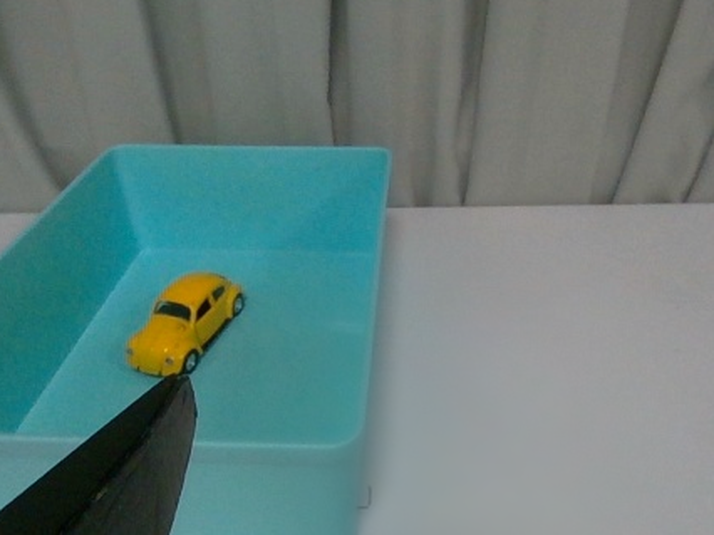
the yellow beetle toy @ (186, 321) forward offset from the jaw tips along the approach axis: 29 centimeters
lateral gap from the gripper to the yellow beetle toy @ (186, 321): left: 15 centimeters
